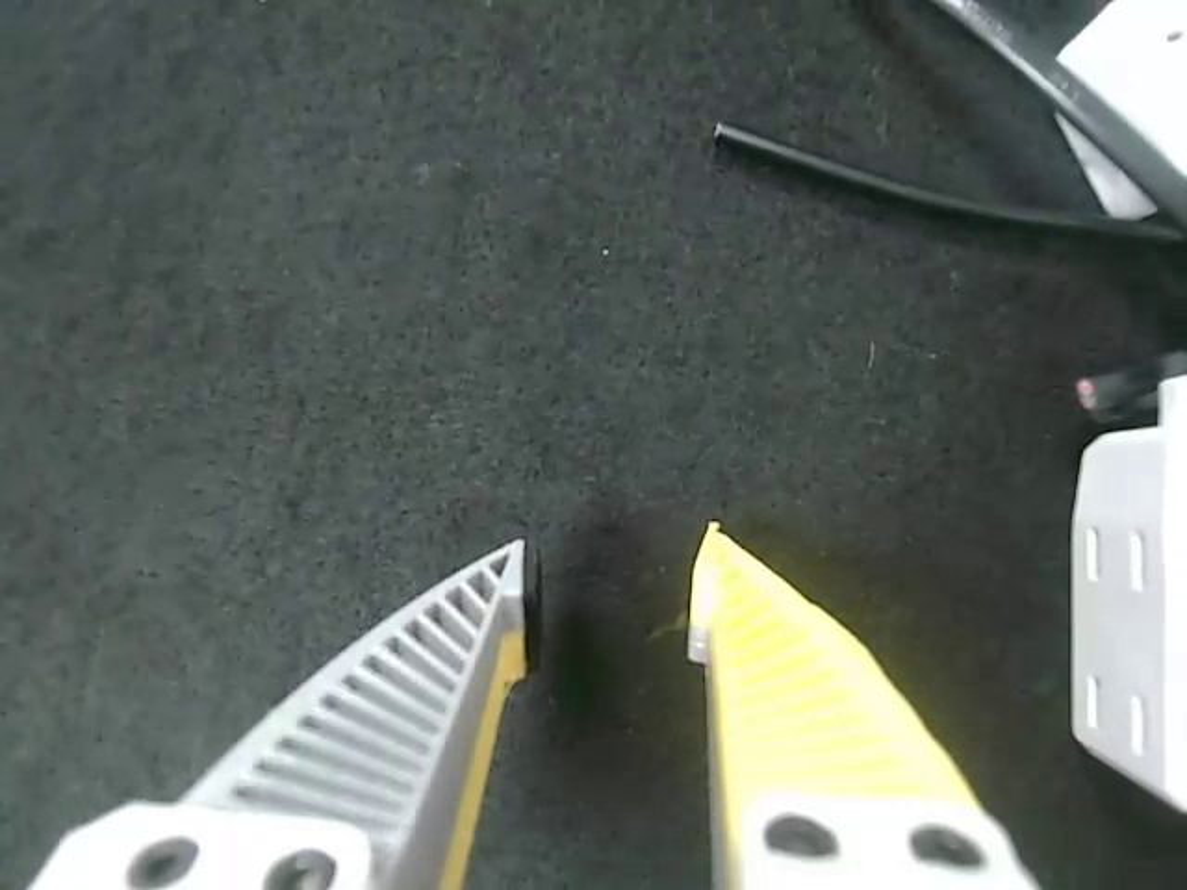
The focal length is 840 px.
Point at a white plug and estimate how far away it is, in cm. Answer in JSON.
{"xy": [1132, 495], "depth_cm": 11.7}
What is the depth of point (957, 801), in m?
0.08
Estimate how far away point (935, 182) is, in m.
0.14
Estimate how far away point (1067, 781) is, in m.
0.13
